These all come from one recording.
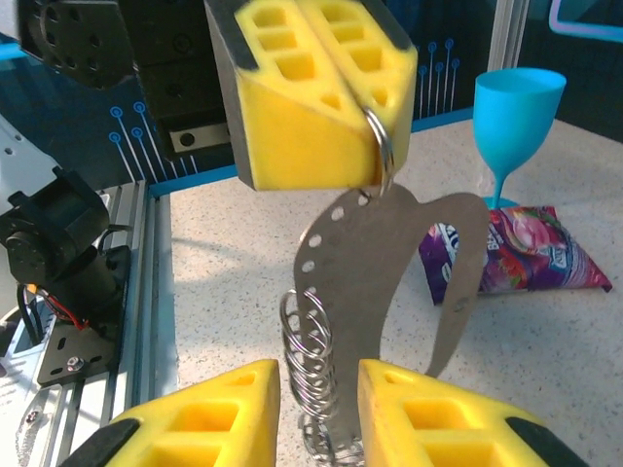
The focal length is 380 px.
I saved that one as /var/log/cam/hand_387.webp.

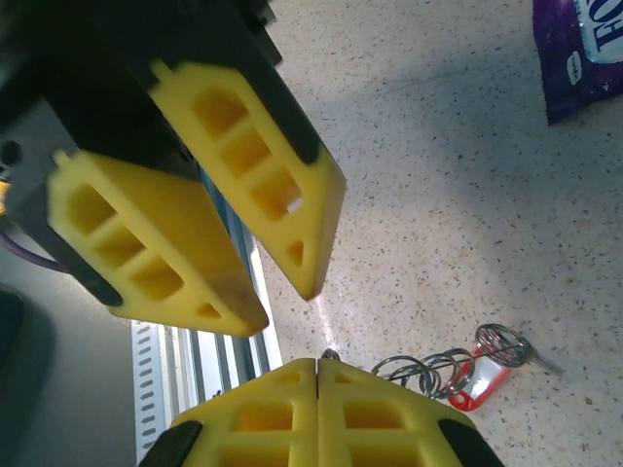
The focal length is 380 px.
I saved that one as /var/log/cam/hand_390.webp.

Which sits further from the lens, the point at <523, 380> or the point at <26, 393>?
The more distant is the point at <26, 393>.

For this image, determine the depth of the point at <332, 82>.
The point at <332, 82> sits about 37.7cm away.

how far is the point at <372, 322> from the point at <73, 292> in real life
Estimated: 39.8cm.

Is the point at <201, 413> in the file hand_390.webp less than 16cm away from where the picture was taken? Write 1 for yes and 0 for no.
1

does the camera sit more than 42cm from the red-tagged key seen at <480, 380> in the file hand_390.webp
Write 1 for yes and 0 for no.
0

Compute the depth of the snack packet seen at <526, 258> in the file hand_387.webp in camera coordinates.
Roughly 37.4cm.

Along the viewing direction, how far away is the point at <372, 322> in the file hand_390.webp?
About 28.4cm from the camera.

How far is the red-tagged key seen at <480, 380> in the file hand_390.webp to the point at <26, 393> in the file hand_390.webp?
Around 52.0cm.

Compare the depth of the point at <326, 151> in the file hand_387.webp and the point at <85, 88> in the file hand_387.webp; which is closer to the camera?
The point at <326, 151> in the file hand_387.webp is in front.

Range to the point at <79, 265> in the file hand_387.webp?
Depth: 37.5cm.

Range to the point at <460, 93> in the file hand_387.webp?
About 79.7cm.

